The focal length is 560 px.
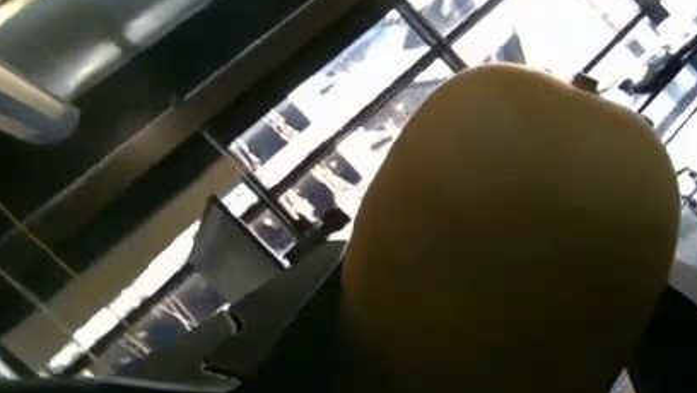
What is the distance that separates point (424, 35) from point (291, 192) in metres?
1.485

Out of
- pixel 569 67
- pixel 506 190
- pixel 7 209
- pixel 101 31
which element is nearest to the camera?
pixel 506 190

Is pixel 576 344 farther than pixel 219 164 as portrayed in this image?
No

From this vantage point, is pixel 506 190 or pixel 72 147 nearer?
pixel 506 190

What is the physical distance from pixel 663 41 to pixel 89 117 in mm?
3365

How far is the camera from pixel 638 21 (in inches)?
156.29

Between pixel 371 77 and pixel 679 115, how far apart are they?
2305 mm

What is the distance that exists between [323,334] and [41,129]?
261.6 centimetres

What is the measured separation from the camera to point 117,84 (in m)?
3.643

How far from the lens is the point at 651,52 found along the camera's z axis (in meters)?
2.689

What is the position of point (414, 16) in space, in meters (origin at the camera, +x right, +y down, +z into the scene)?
(0.485, -1.319, 3.947)

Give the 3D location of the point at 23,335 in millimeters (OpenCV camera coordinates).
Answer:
(-1849, 793, 3538)

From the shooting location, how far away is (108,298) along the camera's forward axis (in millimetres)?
3669

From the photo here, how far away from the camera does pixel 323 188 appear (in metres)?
3.884

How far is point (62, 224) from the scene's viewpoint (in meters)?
3.579

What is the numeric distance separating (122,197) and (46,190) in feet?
1.301

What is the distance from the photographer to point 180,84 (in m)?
3.676

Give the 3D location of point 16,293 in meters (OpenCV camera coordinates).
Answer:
(-1.883, 0.545, 3.520)

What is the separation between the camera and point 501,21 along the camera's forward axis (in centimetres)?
396.5

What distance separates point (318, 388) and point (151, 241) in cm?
383.7

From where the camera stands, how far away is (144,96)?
3649mm

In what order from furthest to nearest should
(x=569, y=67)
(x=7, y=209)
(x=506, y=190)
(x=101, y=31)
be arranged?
(x=569, y=67) → (x=7, y=209) → (x=101, y=31) → (x=506, y=190)

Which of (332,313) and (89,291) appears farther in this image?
(89,291)
